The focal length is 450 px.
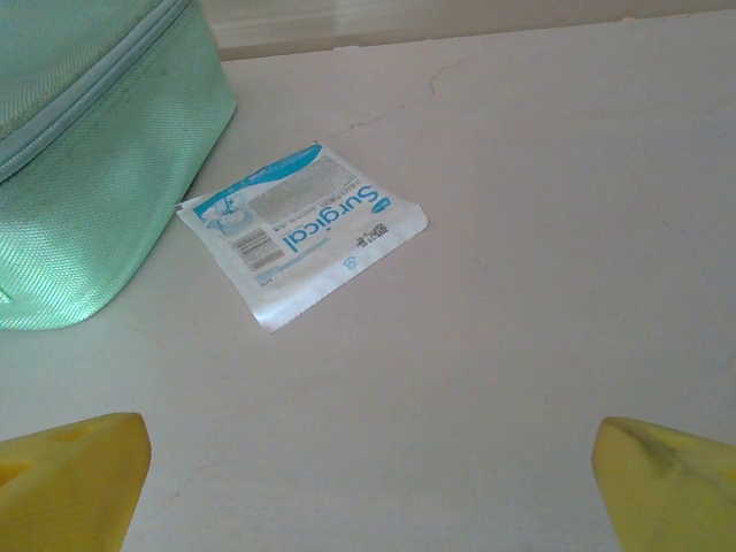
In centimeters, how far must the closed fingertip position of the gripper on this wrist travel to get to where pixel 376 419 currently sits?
7.7

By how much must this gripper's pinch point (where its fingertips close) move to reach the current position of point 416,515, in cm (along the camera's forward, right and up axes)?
(5.2, 1.5, -4.4)

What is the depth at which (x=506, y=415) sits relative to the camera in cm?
16.2

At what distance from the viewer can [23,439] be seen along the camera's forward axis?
0.078 meters

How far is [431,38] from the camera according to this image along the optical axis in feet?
1.315

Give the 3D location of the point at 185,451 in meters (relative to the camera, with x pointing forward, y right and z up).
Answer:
(0.170, -0.068, -0.067)

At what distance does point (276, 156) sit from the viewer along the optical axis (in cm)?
28.9

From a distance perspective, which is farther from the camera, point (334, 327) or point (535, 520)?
point (334, 327)

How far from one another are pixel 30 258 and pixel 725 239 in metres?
0.300

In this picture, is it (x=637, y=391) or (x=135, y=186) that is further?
(x=135, y=186)

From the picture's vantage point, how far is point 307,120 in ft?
1.027

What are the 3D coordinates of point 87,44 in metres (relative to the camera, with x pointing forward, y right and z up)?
(0.215, -0.133, 0.111)

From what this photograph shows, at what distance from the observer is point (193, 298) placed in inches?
8.68

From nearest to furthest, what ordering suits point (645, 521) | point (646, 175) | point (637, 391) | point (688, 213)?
point (645, 521), point (637, 391), point (688, 213), point (646, 175)

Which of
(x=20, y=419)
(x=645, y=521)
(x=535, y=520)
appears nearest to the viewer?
(x=645, y=521)

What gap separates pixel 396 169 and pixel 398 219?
0.161 feet

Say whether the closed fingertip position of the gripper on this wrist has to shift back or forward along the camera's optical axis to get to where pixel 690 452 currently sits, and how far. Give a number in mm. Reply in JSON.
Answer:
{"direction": "back", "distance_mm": 19}

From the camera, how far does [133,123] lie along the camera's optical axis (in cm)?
22.3

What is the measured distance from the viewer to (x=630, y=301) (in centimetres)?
18.5

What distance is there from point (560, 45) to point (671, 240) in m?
0.201

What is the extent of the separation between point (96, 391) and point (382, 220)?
0.151 metres

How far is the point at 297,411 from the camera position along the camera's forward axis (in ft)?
0.573

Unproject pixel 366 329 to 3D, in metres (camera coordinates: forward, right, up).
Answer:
(0.194, 0.000, -0.023)

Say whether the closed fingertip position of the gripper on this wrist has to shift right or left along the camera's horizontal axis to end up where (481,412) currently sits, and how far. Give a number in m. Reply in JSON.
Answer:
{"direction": "right", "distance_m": 0.041}

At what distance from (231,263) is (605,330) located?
0.560ft

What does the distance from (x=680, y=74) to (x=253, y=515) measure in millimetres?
345

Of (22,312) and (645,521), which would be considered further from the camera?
(22,312)
